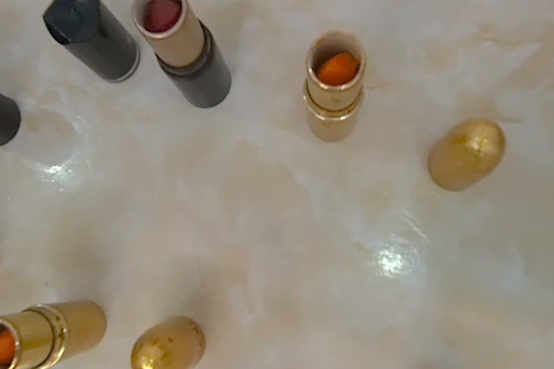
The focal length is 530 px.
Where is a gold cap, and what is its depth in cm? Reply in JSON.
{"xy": [468, 153], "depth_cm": 16.4}
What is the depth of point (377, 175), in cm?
20.1
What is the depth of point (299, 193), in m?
0.204
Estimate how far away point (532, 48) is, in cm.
20.0
